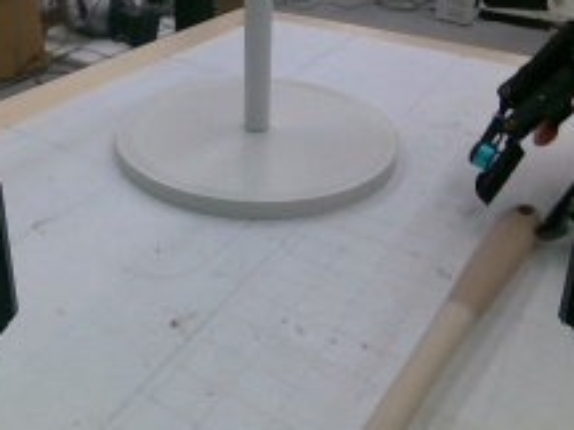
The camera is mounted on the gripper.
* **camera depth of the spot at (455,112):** 0.50 metres
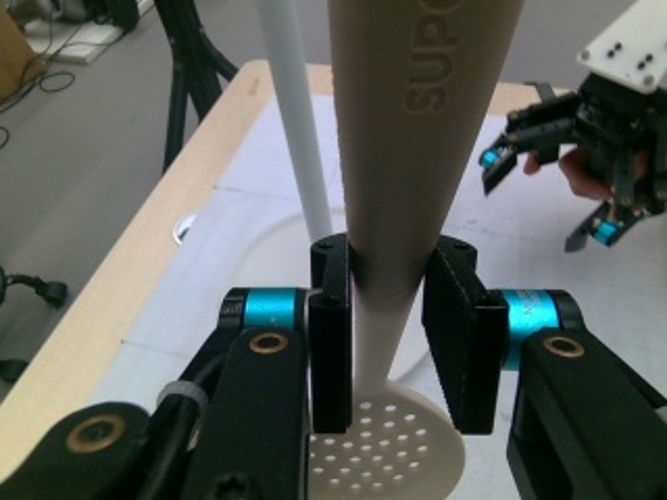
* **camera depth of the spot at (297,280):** 0.43 metres
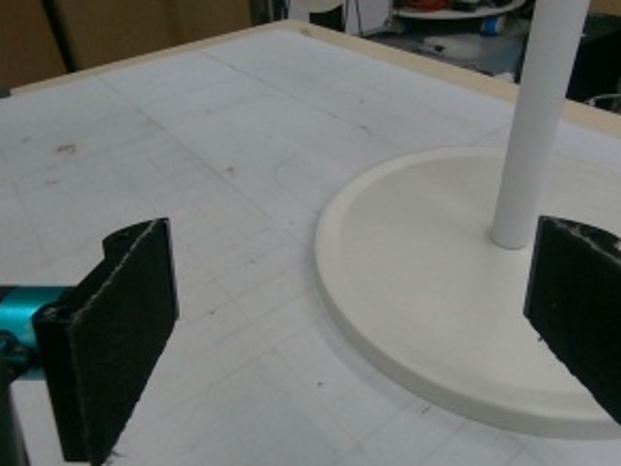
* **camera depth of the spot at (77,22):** 1.61 metres
